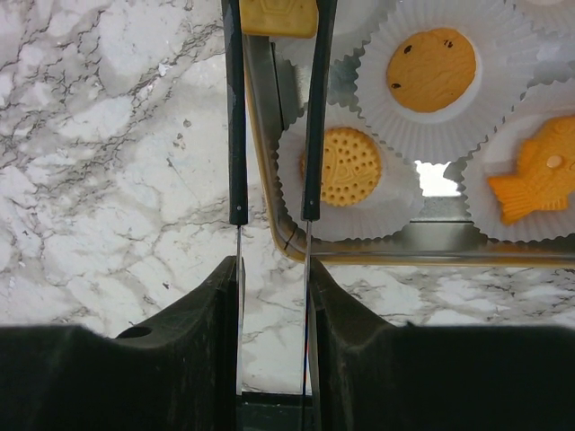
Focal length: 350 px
range to the spot at pixel [207, 189] (centimeters) ... 27
range to the spot at pixel [287, 160] (centimeters) ... 21
range to the spot at pixel [345, 285] (centimeters) ... 27
